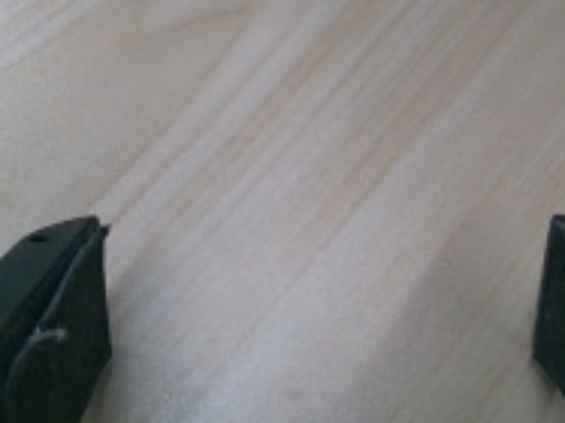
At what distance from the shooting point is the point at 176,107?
13.4 cm

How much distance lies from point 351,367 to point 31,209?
65 millimetres

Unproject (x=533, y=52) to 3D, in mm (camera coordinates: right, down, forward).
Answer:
(55, -35, 147)

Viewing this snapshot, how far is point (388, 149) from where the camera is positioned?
0.13m

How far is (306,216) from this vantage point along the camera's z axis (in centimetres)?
12.3

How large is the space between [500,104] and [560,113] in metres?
0.01

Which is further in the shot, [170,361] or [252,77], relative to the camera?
[252,77]

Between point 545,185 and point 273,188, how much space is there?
53 mm

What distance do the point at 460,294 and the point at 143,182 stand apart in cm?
6.2

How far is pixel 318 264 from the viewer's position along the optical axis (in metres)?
0.12

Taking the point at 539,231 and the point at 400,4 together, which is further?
the point at 400,4

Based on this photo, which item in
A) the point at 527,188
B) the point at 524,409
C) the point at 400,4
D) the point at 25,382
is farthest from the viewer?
the point at 400,4

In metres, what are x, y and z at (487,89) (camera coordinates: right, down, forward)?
(0.044, -0.026, 0.141)

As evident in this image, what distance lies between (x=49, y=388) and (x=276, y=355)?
45 mm

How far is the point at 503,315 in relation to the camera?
0.12m

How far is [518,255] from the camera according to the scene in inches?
4.79

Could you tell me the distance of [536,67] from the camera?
145 millimetres

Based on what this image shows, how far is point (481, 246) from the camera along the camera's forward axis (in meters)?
0.12

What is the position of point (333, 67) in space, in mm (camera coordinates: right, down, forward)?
(11, -31, 142)

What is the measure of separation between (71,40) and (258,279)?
0.07 meters

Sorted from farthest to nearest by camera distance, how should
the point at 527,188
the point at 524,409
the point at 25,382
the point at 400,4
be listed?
the point at 400,4 > the point at 527,188 > the point at 524,409 > the point at 25,382

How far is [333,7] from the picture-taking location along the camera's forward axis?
150 mm

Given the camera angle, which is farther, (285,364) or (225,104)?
(225,104)
